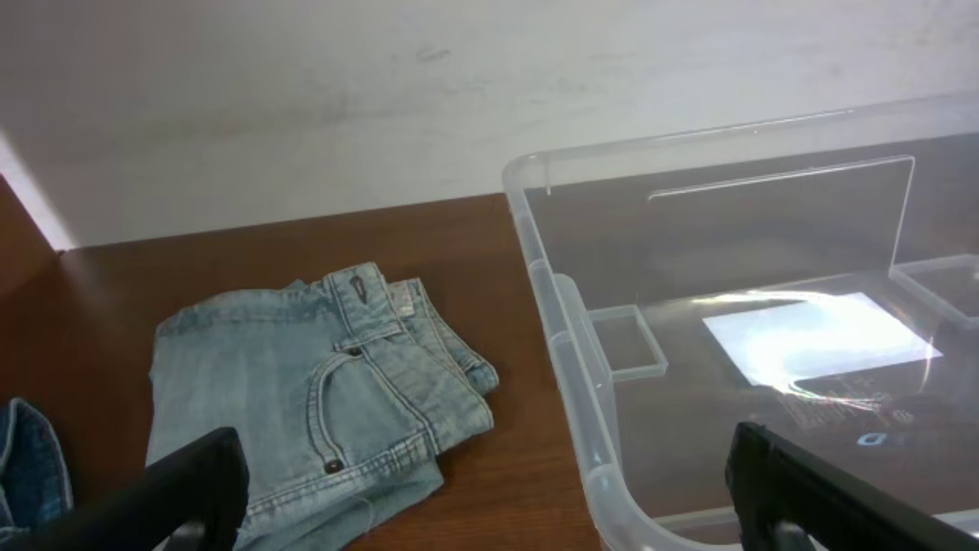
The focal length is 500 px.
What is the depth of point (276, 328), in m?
0.371
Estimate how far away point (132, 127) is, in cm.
57.1
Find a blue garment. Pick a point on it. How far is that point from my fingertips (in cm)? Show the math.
Where the fingertips would meet: at (485, 453), depth ≈ 9.5 cm
Blue garment: at (311, 366), depth ≈ 34.1 cm
Forward = object depth − fingertip depth = 34.1 − 9.5 = 24.6 cm
Right of the fingertips ≈ -12.3 cm
Down from the fingertips ≈ 2.8 cm
Distance = √(forward² + right² + down²) = √(24.6² + (-12.3)² + 2.8²) = 27.6 cm
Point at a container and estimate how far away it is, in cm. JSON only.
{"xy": [753, 251], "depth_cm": 38.0}
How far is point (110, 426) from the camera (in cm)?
36.1
